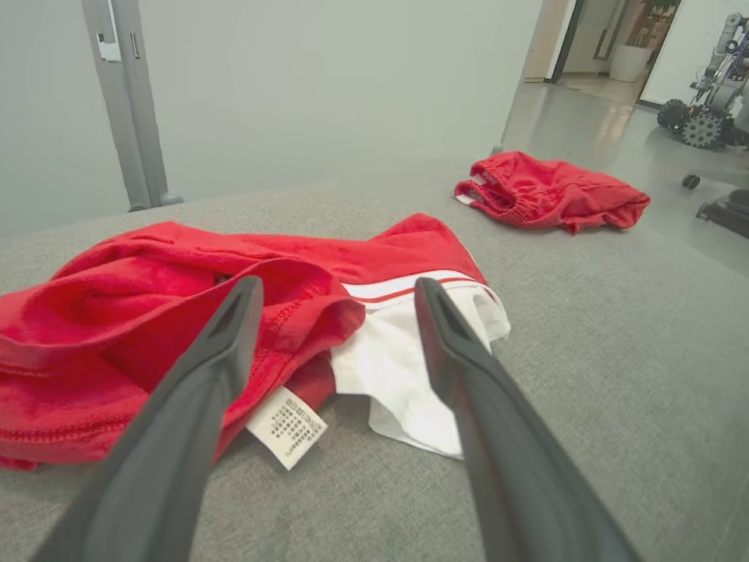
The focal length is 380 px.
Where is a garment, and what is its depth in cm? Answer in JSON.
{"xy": [534, 193], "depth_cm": 37.9}
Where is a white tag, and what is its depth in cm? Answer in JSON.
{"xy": [285, 424], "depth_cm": 17.5}
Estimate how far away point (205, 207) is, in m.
0.365
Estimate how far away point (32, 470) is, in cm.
16.2
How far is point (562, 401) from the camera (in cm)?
22.4
